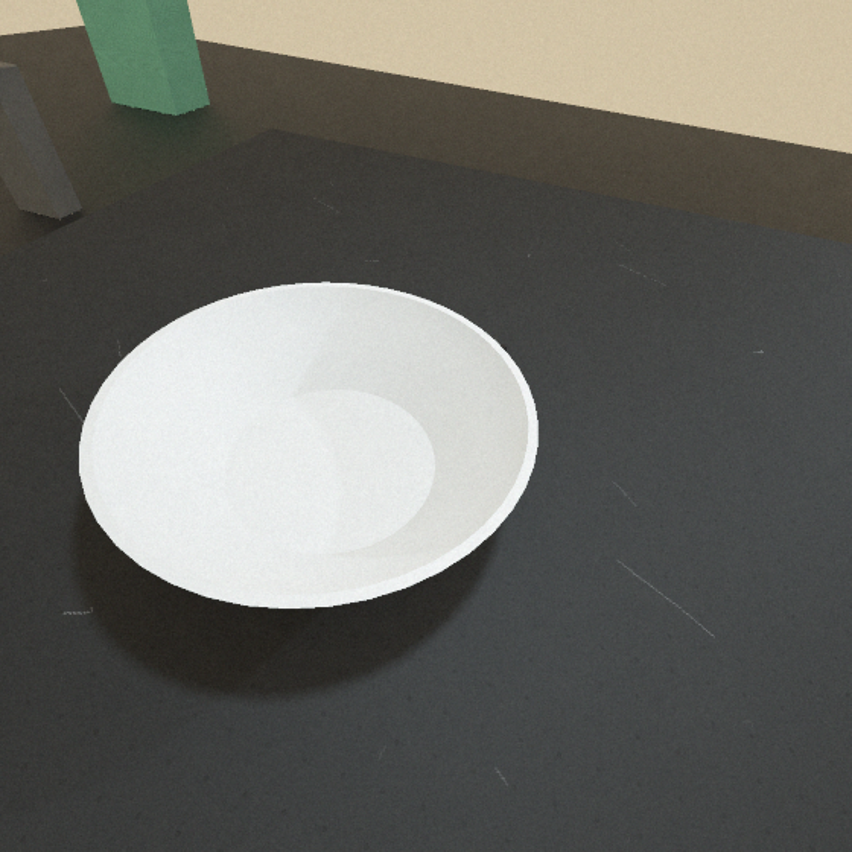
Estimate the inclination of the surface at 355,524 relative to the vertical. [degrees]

about 90°

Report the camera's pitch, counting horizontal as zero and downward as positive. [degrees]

about 47°

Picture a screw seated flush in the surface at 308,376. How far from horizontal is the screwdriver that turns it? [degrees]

about 42°

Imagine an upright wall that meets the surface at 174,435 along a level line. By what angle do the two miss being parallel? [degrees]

about 40°

